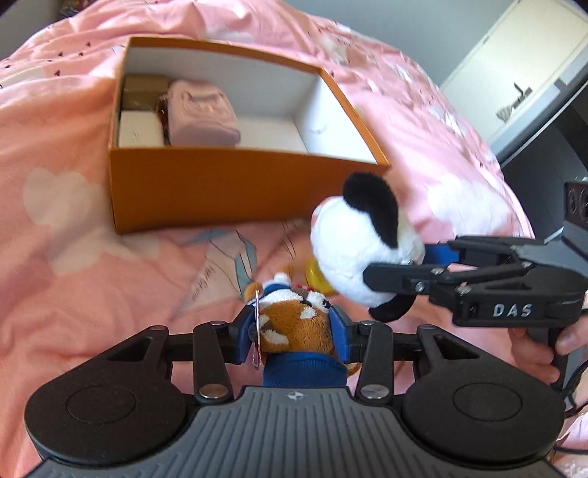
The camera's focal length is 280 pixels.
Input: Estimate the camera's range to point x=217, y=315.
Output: 22.6 centimetres
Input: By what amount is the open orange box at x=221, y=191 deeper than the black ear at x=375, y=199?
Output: 4.5 centimetres
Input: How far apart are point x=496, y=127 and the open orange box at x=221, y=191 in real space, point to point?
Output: 217.7 centimetres
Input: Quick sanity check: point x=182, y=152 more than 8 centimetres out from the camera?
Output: yep
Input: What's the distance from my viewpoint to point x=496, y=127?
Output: 148.4 centimetres
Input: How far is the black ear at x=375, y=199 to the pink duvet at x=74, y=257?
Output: 23.1 centimetres
